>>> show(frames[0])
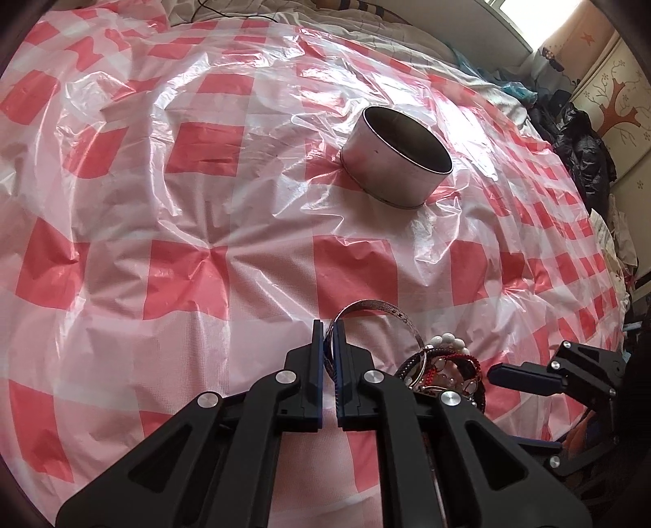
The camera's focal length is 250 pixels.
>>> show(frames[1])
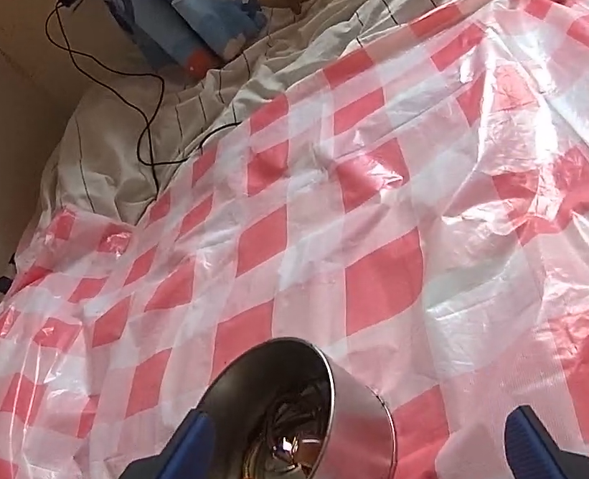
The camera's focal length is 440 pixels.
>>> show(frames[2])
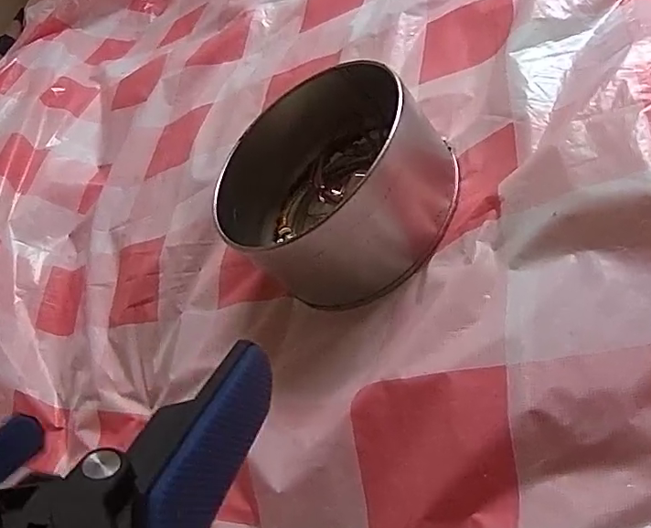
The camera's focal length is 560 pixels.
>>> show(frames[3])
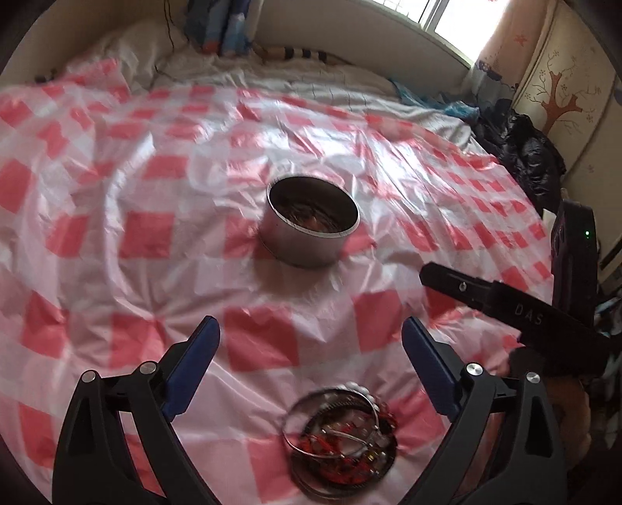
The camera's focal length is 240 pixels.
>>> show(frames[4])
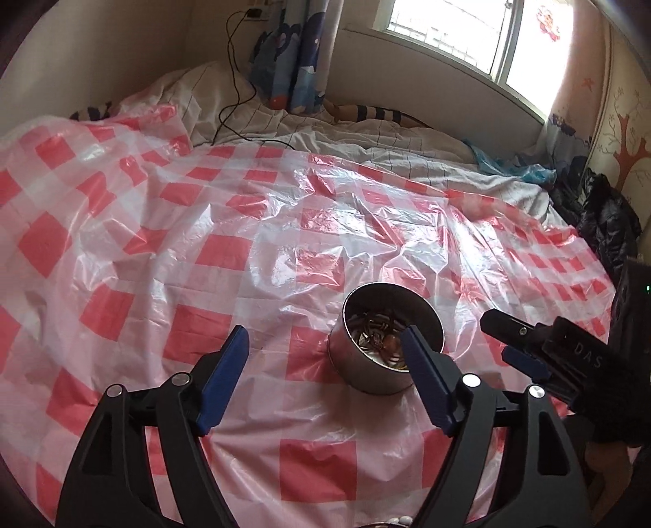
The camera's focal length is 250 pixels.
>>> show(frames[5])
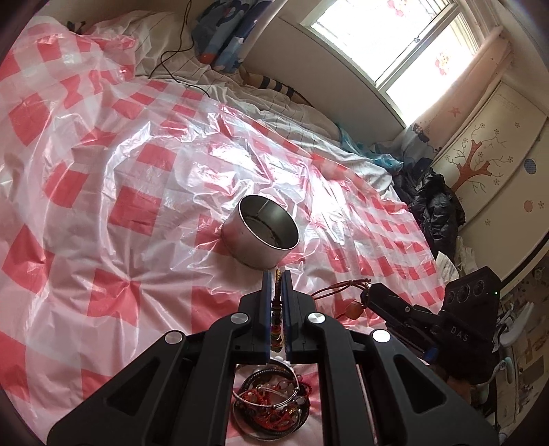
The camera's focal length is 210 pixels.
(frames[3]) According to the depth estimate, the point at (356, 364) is 18.9 centimetres from the camera.
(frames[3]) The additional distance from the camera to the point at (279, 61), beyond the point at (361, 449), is 54.2 centimetres.
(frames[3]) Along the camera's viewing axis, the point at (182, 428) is 11.2 centimetres out.
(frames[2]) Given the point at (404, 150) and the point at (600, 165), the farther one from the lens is the point at (404, 150).
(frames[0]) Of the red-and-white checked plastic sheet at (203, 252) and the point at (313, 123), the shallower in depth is the red-and-white checked plastic sheet at (203, 252).
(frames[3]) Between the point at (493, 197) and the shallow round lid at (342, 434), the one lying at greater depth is the point at (493, 197).
